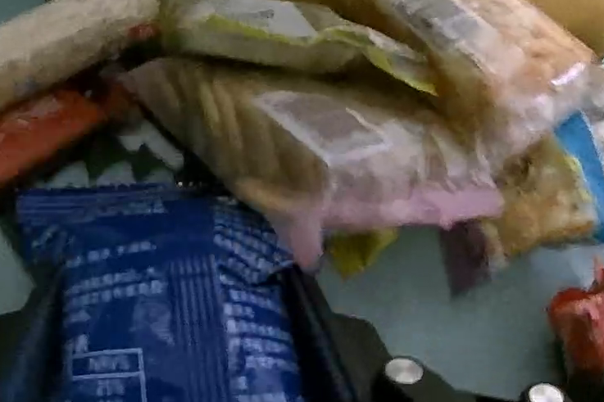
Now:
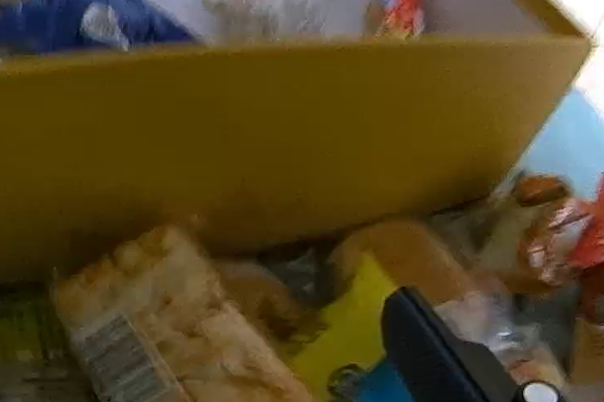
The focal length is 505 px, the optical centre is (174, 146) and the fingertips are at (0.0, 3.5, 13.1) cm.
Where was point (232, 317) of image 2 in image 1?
out of view
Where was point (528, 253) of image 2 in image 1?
out of view
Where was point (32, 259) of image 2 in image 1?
out of view
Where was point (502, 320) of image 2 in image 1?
out of view
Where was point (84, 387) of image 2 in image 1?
[403, 33]
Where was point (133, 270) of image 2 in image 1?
out of view
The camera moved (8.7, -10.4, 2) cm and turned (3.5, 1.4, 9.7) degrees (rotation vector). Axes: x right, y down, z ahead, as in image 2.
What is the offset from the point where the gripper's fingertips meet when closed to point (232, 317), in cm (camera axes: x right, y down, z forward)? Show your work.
Match in image 1: out of view, so can't triangulate
Estimated depth ≈ 12.3 cm
Right of the camera ≈ 1.5 cm
Down from the camera ≈ 4.4 cm
Offset = (right, down, depth) − fingertips = (1.5, 4.4, 12.3) − (0.0, 3.5, 13.1) = (1.5, 0.9, -0.8) cm
Between the fingers? yes
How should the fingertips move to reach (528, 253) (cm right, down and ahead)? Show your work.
Match in image 1: out of view, so can't triangulate
Estimated depth ≈ 16.9 cm
Right of the camera ≈ 14.7 cm
Down from the camera ≈ 4.5 cm
Offset = (right, down, depth) − fingertips = (14.7, 4.5, 16.9) − (0.0, 3.5, 13.1) = (14.7, 1.0, 3.8) cm
Between the fingers? no
